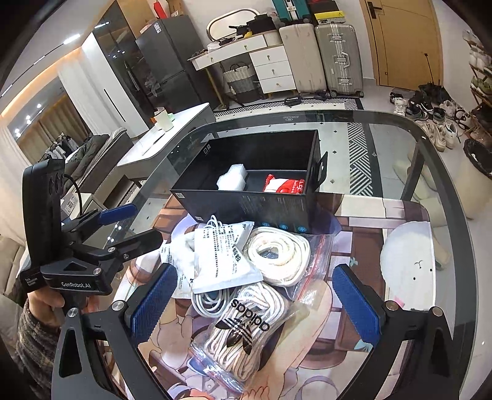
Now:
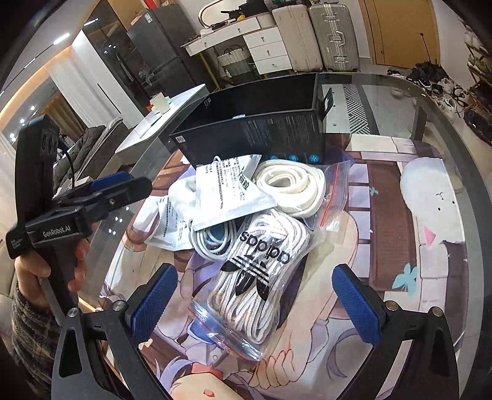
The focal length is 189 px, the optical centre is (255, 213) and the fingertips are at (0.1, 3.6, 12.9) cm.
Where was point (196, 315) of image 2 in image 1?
[194, 354]
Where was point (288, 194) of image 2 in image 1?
[275, 266]
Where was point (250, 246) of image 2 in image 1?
[239, 312]
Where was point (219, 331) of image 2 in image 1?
[213, 368]
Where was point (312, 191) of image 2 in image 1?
[296, 264]
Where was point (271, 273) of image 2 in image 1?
[253, 336]
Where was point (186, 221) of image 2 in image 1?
[186, 277]
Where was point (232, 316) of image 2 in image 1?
[223, 360]
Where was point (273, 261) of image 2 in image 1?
[256, 327]
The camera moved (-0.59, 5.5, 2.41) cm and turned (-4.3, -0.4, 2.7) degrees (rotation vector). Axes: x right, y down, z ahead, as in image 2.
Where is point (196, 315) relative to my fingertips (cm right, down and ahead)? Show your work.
Match in image 1: (194, 354)
Lens distortion: too large to triangulate
Depth ≈ 14.2 cm
Right of the camera ≈ -5.2 cm
Down from the camera ≈ 9.0 cm
Offset = (right, down, depth) − fingertips = (-5.2, 9.0, 14.2) − (0.1, 3.6, 12.9) = (-5.3, 5.4, 1.3) cm
Would the fingertips close on that exact spot? no
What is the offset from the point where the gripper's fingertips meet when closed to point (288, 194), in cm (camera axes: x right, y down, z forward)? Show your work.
Match in image 1: (275, 266)
Lens distortion: small
Without the rotation = (275, 266) rotated by (4.3, 0.4, -2.7) degrees = (278, 250)
Shift in y = 250 − 194 = 56 px
Pixels from centre = 250 − 213 = 37 px
Depth = (focal length × move down − pixels from centre × move ahead) ÷ shift = (189 × 5.5 − 37 × 2.41) ÷ 56 = (1039.5 − 89.17) ÷ 56 = 950.33 ÷ 56 = 17.0 cm
Right of the camera = (x − centre x) × depth ÷ focal length = (288 − 255) × 17.0 ÷ 189 = 3.0 cm
Down from the camera = (y − centre y) × depth ÷ focal length = (194 − 213) × 17.0 ÷ 189 = -1.7 cm
Offset = (right, down, depth) − fingertips = (3.0, -1.7, 17.0) − (0.1, 3.6, 12.9) = (2.9, -5.3, 4.1) cm
Would the fingertips close on that exact spot? no
